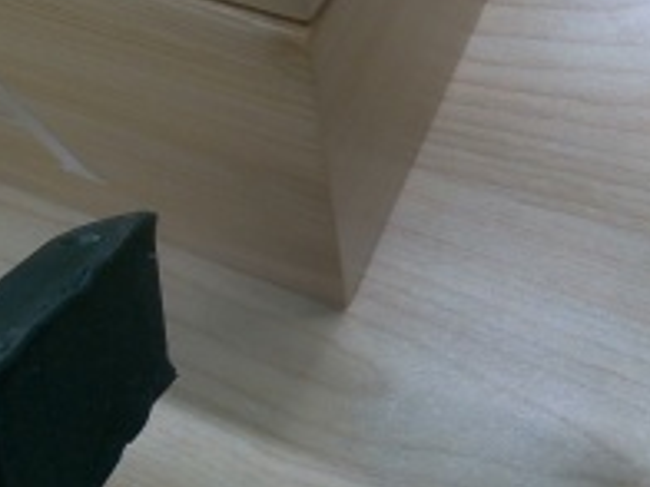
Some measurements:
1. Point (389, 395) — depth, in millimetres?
Around 136 mm.
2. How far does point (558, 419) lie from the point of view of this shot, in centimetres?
The camera is 13.1 cm from point (558, 419).
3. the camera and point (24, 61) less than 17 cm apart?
yes
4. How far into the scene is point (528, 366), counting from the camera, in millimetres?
136 mm or so.
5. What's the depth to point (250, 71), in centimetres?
Roughly 10.1 cm.
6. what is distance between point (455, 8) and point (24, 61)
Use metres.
Around 0.086 m.
